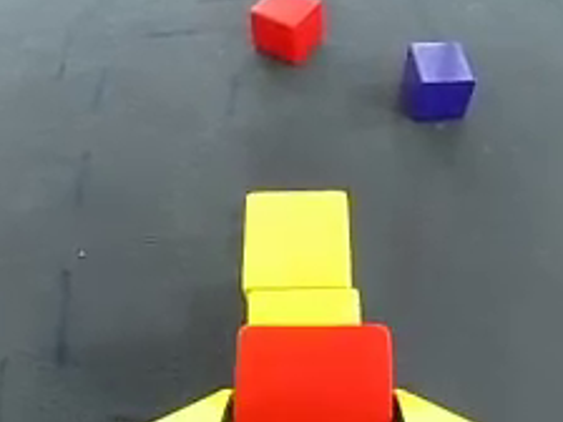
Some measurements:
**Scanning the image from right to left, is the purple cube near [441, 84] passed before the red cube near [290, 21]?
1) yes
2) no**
1

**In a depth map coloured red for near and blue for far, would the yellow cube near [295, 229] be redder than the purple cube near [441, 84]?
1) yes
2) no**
1

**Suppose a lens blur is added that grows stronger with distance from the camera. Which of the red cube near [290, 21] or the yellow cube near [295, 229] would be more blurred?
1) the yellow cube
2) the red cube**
2

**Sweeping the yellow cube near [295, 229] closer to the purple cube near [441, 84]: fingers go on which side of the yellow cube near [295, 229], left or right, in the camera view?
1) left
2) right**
1

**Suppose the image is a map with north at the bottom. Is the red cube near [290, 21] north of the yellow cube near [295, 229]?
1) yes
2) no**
2

